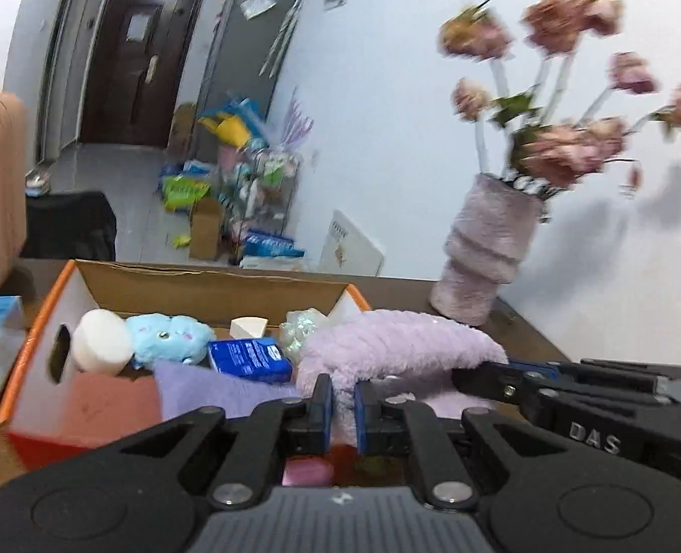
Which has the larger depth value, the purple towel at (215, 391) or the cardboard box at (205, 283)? cardboard box
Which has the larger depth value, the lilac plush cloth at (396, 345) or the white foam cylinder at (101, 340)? white foam cylinder
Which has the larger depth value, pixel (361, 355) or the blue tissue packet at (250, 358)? blue tissue packet at (250, 358)
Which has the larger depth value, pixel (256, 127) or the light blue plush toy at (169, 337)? pixel (256, 127)
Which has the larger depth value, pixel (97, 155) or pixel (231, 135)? pixel (97, 155)
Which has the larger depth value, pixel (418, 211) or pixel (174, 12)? pixel (174, 12)
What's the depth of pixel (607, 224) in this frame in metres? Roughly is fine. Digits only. 0.56
